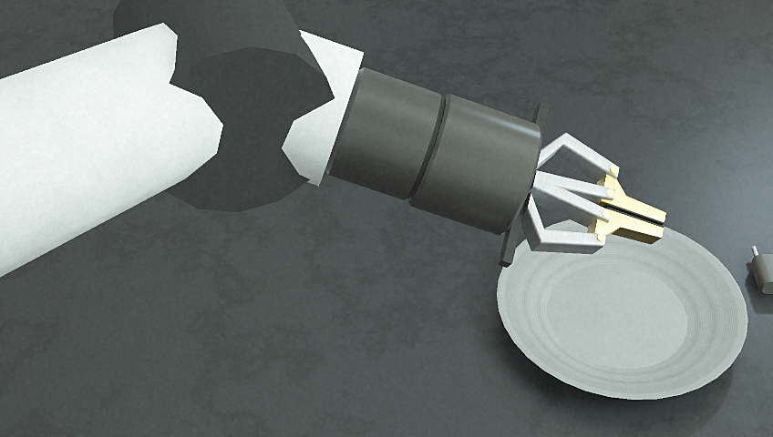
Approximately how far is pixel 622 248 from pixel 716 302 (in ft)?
0.323

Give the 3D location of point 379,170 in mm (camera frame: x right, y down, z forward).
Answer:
(-4, -26, 495)

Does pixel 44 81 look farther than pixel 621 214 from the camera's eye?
No

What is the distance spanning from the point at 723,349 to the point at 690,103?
36.8cm

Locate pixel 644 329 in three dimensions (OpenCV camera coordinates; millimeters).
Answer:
(220, 95, 789)

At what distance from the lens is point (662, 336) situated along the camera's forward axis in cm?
78.2

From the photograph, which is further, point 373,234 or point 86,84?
point 373,234

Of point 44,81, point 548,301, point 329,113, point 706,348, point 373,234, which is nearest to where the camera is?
point 44,81

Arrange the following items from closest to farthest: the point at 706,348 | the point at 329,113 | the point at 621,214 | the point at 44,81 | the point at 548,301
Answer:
the point at 44,81, the point at 329,113, the point at 621,214, the point at 706,348, the point at 548,301

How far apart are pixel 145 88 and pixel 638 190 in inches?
24.32

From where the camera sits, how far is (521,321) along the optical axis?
0.785 metres

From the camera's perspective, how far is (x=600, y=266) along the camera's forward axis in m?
0.845

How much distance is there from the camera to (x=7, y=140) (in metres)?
0.373

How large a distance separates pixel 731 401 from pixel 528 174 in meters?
0.358

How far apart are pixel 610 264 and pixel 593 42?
0.383 m

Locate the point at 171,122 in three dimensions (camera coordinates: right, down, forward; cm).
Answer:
(-10.1, -4.5, 43.4)

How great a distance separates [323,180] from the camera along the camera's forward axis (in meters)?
0.955

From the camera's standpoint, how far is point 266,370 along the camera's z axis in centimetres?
77.8

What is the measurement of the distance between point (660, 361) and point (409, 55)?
1.693 feet

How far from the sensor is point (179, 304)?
0.836 meters

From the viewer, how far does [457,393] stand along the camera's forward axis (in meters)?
0.752

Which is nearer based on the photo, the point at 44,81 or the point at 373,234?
the point at 44,81

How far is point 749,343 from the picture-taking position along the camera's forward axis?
0.778m
